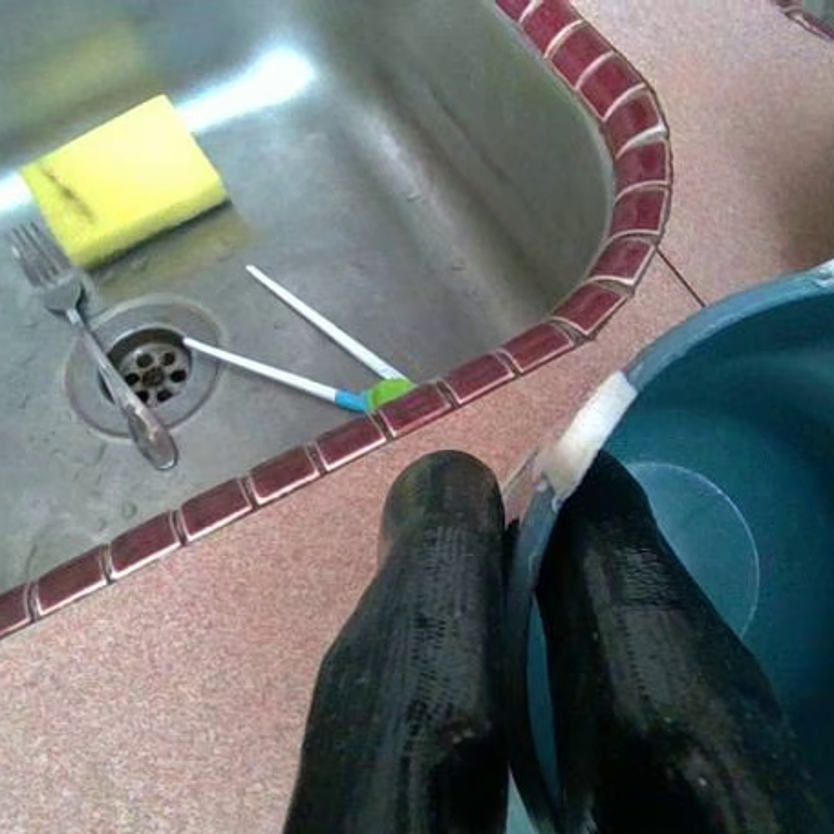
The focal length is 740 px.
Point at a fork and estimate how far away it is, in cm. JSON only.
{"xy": [46, 266], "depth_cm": 40.6}
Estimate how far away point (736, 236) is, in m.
0.214
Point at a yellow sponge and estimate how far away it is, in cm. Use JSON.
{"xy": [132, 178], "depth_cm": 40.1}
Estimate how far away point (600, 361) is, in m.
0.199
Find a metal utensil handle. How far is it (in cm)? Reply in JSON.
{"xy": [152, 439], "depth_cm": 37.1}
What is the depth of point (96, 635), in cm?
17.2
